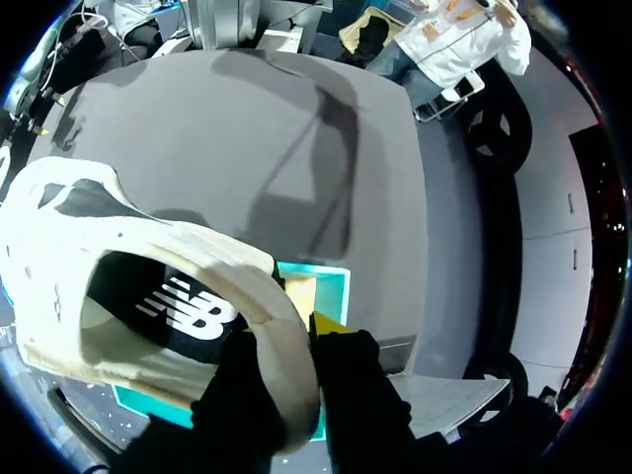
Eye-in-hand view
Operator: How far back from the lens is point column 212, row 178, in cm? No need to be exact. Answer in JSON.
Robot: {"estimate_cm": 38}
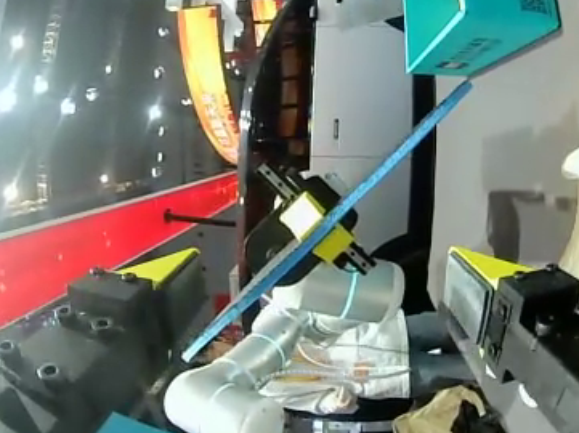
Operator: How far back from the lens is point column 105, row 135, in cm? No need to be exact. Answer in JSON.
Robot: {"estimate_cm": 552}
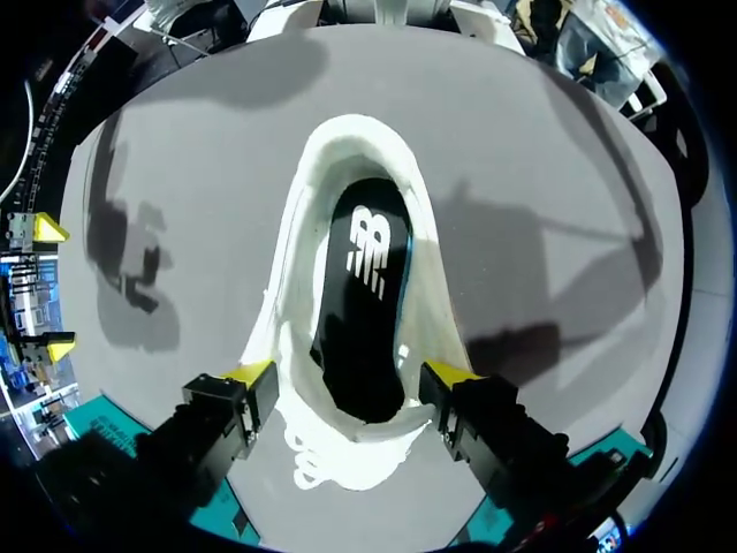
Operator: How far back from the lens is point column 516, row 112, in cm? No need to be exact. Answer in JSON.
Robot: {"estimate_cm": 18}
